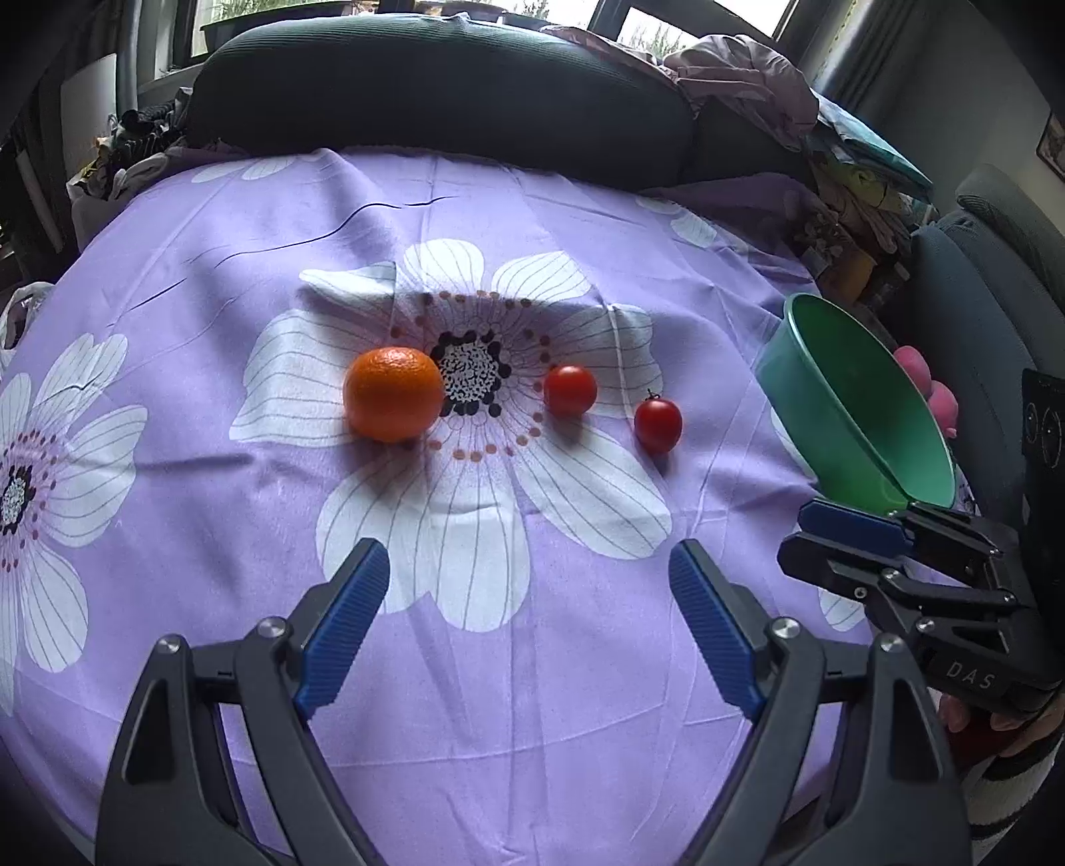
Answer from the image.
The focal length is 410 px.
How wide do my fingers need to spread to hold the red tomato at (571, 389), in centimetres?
2.8
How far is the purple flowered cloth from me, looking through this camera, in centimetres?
12.2
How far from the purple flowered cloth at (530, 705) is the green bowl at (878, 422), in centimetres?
38.0
